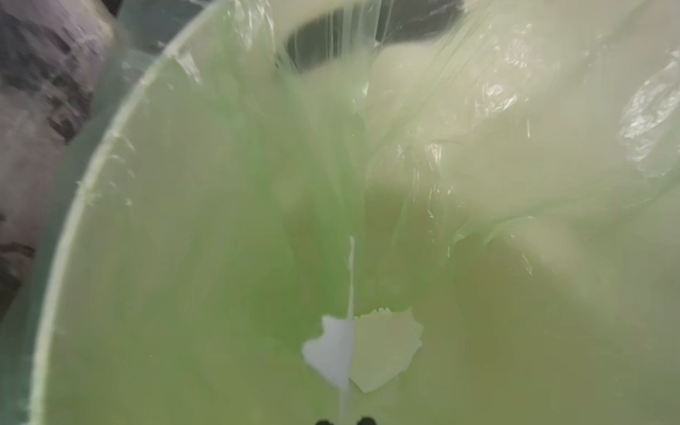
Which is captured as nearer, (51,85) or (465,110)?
(51,85)

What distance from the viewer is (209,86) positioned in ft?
0.37

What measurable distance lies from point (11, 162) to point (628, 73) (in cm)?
23.3

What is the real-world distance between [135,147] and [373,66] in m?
0.11

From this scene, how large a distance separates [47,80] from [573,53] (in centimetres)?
20.6

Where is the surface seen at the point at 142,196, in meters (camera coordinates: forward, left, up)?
(0.098, 0.053, 0.004)

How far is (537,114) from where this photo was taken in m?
0.19

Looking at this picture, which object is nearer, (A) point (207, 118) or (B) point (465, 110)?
(A) point (207, 118)

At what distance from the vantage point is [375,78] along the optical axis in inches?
7.03

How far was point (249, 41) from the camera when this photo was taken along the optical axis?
11.8cm

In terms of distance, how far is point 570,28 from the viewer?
6.52 inches

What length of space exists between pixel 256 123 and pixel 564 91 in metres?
0.15

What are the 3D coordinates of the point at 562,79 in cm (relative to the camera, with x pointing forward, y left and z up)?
(18.0, -10.7, 5.9)

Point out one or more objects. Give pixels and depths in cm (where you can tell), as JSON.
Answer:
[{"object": "pale green lined bin", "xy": [77, 241], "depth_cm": 8.3}, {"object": "thin white takeout receipt strip", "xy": [331, 351]}]

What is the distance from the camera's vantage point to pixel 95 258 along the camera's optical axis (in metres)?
0.09

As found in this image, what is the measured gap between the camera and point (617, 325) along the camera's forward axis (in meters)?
0.19

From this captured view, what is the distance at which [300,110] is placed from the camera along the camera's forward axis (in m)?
0.15

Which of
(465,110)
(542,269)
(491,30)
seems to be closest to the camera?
(491,30)
